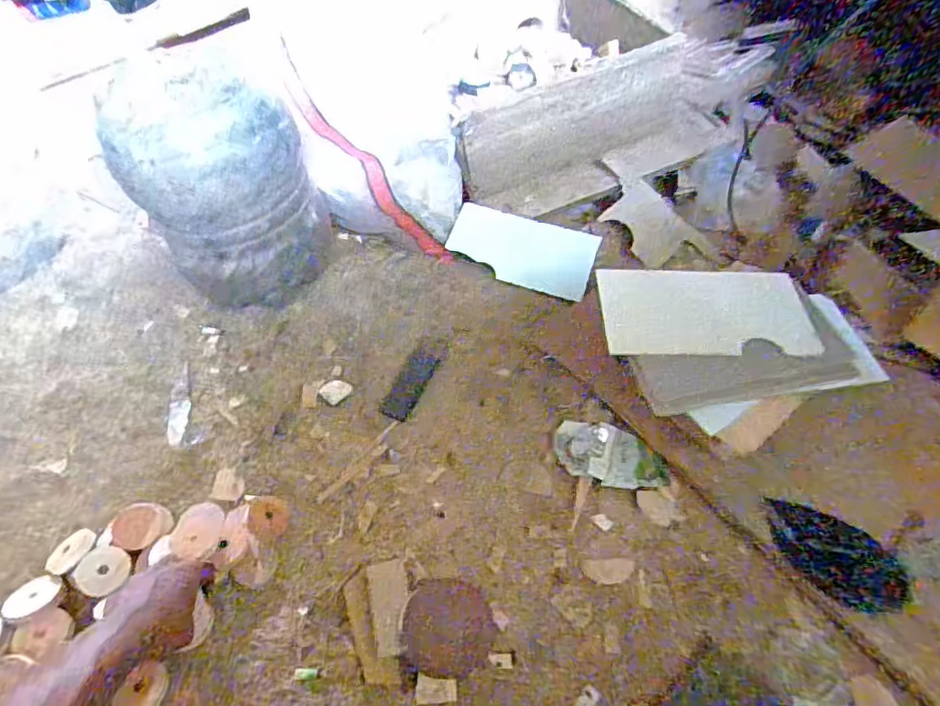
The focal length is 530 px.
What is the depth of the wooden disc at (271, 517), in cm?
64.1
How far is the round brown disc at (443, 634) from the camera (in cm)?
56.7
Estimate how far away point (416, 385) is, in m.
0.762
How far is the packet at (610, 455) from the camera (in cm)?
67.1
